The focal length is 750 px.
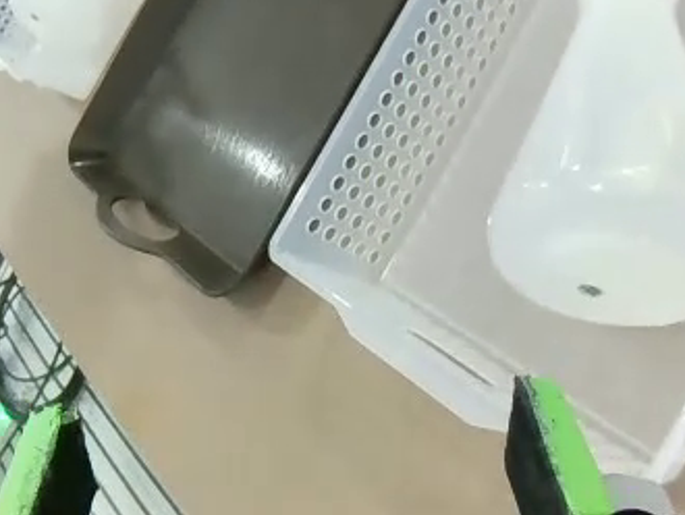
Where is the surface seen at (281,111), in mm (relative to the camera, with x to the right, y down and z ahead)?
(-41, -100, 507)

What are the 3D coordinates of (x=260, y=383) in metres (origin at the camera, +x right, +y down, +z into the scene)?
(-0.049, 0.076, 0.450)

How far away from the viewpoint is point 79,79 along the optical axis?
675 mm

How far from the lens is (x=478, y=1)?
14.51 inches

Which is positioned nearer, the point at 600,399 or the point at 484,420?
the point at 484,420

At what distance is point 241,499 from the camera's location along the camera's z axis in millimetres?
431

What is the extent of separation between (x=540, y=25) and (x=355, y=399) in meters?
0.229

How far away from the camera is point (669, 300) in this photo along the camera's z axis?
275 mm

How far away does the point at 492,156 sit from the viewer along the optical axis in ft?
1.285

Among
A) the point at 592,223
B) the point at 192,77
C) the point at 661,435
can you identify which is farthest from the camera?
the point at 192,77

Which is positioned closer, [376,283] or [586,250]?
[586,250]

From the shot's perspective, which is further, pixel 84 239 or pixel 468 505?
pixel 84 239

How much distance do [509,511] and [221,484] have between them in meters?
0.190

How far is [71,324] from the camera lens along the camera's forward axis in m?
0.592

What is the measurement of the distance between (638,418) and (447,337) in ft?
0.346

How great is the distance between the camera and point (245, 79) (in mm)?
540

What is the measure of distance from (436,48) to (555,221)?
5.33 inches

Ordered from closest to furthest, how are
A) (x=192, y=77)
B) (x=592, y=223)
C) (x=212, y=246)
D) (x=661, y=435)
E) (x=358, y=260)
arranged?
1. (x=592, y=223)
2. (x=661, y=435)
3. (x=358, y=260)
4. (x=212, y=246)
5. (x=192, y=77)

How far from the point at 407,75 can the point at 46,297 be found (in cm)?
41.6

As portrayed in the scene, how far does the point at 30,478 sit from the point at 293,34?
1.491 ft

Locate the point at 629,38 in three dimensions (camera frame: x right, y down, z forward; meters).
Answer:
(0.124, -0.092, 0.296)

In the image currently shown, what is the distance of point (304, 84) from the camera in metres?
0.498

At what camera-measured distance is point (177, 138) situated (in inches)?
22.42
